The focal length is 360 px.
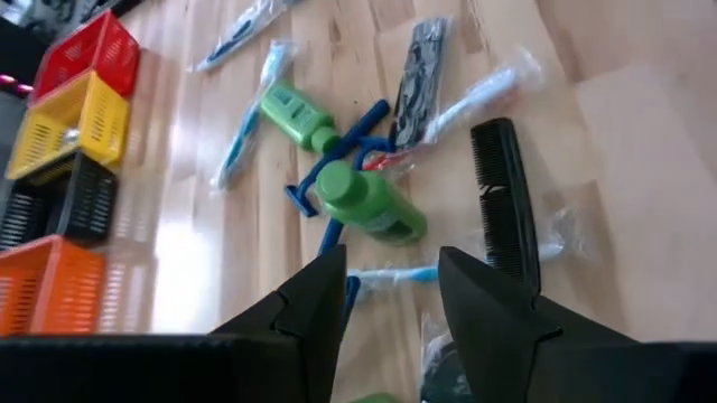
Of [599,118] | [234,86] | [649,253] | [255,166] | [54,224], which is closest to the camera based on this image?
[649,253]

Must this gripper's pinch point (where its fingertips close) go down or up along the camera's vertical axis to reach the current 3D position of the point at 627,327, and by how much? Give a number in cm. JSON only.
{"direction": "down", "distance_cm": 4.6}

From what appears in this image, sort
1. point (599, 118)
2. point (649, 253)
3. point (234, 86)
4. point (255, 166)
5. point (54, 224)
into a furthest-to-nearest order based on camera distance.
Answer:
1. point (54, 224)
2. point (234, 86)
3. point (255, 166)
4. point (599, 118)
5. point (649, 253)

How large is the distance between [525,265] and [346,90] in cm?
21.6

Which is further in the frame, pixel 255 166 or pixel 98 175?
pixel 98 175

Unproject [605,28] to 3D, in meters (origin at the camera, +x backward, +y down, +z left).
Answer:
(-0.247, -0.122, -0.168)

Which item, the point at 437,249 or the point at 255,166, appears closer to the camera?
the point at 437,249

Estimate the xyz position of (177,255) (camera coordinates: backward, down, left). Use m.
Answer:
(-0.367, 0.051, 0.186)

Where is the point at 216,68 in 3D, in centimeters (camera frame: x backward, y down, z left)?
(-44.0, -16.6, 17.5)

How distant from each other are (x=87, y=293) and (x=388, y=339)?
342 millimetres

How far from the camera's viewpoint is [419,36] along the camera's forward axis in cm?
30.6

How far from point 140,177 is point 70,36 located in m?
0.287

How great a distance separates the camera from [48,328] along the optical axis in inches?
13.56

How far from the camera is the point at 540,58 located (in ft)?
0.857

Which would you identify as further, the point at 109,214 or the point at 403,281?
the point at 109,214

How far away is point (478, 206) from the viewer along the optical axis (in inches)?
9.72

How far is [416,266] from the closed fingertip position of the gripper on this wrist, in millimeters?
148

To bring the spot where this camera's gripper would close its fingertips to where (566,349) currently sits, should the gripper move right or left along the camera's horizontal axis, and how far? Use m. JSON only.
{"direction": "right", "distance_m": 0.019}

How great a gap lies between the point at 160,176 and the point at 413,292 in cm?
33.4

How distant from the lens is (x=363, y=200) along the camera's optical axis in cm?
18.7

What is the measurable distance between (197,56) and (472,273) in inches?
19.56

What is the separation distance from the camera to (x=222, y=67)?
0.434 m

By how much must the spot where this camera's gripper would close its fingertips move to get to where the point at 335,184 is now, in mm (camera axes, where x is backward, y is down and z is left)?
(-76, -30, 23)

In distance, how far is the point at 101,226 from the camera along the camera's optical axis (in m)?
0.422

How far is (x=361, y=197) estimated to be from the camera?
0.186m

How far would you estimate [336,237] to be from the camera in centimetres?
28.1

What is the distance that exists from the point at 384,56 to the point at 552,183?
0.183 meters
